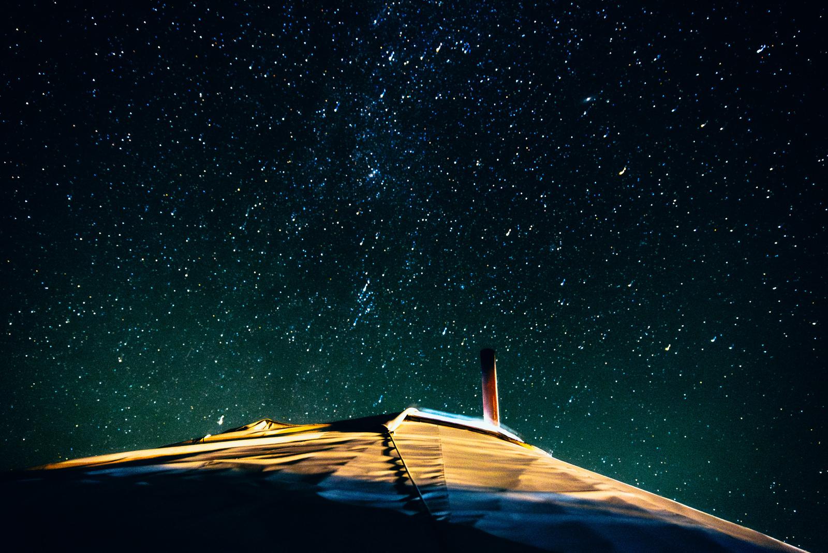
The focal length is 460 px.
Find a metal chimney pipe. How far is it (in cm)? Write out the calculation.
Location: (489, 387)
Edge pixels: (487, 348), (492, 424)
Span in pixels = sqrt((492 - 487)**2 + (424 - 348)**2) = 76 px
Physical span ~ 75.0 cm
Distance from the camera = focal length * physical span / span in pixels = 460 * 75.0 / 76 = 453.9 cm
